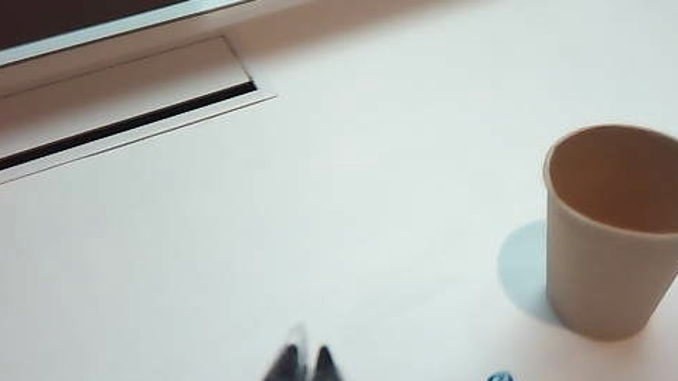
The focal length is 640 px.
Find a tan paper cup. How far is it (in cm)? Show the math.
Position in the image: (633, 197)
Edges: (550, 305), (668, 136)
Span in the image = √((668 - 550)² + (305 - 136)²) = 206 px
Physical span ≈ 10.5 cm
Depth = focal length × physical span / span in the image = 640 × 10.5 / 206 = 32.6 cm
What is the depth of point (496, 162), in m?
0.43
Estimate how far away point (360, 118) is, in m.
0.47
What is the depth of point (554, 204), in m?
0.28
